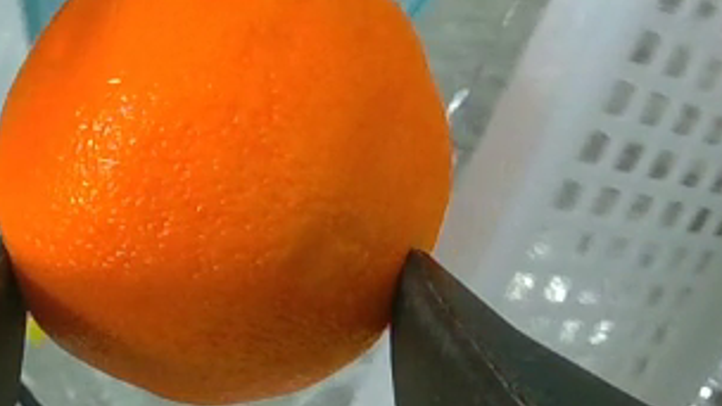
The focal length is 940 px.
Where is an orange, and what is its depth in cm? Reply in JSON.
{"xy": [224, 153], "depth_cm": 12.1}
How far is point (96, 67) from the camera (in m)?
0.127
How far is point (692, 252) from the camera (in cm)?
20.5
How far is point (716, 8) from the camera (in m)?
0.171
